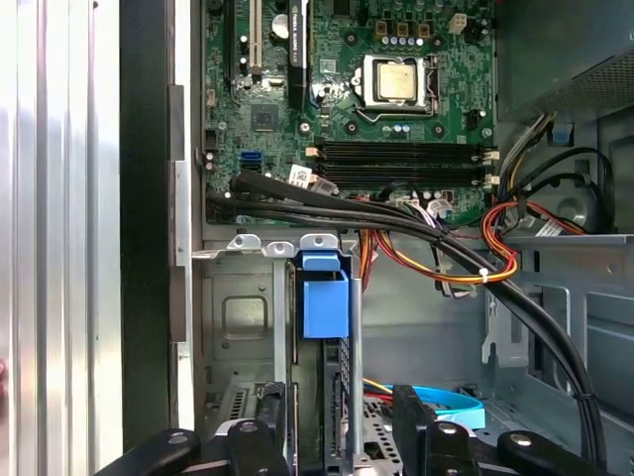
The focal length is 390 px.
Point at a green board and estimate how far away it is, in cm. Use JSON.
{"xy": [466, 64], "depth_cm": 33.4}
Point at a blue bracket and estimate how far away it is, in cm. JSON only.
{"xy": [327, 297], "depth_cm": 18.0}
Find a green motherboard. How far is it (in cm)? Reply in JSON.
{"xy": [269, 124], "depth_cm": 31.6}
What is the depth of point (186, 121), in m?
0.165
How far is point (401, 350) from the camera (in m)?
0.344
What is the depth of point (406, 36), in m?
0.324
